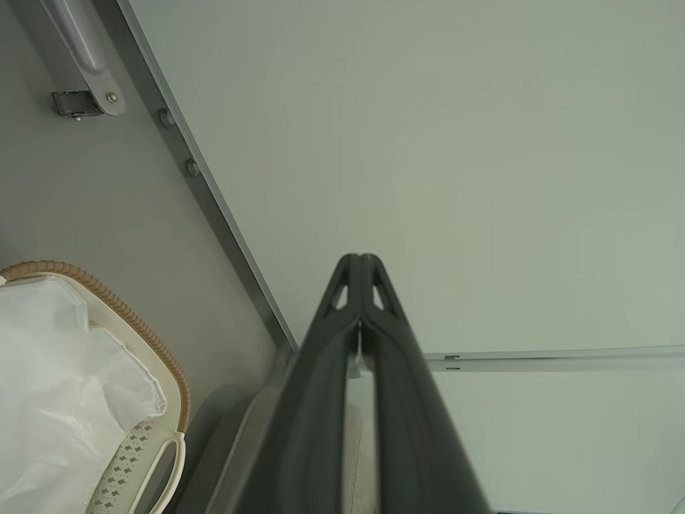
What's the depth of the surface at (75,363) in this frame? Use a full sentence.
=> From where the picture was taken, the surface at (75,363) is about 410 mm away.
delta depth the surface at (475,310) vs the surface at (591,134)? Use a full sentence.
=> The distance from the camera to the surface at (475,310) exceeds that to the surface at (591,134) by 263 mm.
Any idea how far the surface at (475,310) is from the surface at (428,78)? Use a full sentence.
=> A straight line from the surface at (475,310) to the surface at (428,78) would be 482 mm long.
